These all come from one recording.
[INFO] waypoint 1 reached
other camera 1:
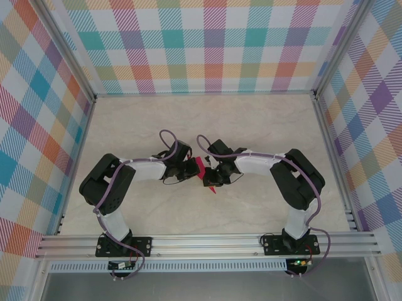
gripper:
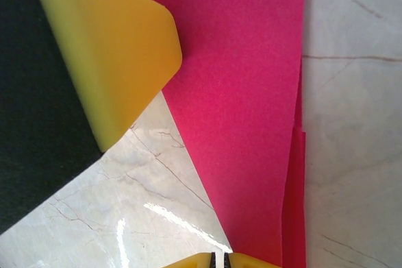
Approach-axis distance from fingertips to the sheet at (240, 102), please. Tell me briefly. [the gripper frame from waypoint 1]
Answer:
6 millimeters from the fingertips.
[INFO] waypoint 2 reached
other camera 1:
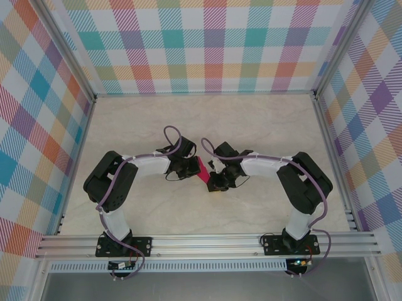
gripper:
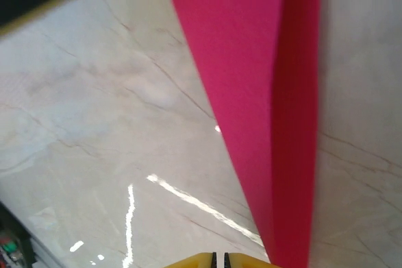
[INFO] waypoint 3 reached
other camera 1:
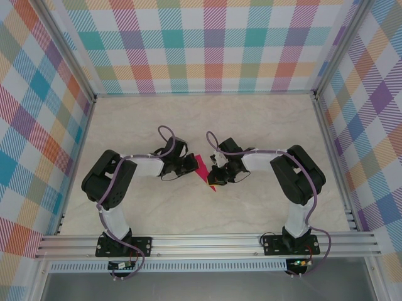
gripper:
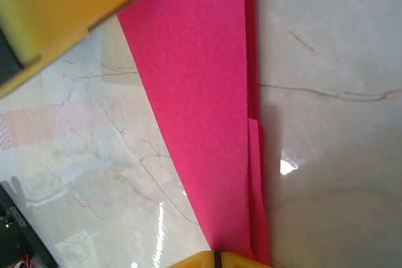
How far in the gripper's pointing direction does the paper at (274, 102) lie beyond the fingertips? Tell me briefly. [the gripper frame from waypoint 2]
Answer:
Around 6 millimeters forward.
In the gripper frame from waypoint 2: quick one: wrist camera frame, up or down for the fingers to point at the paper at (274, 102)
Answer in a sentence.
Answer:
Go up.
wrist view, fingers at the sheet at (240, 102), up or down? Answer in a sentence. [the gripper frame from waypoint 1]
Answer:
Nudge it up.
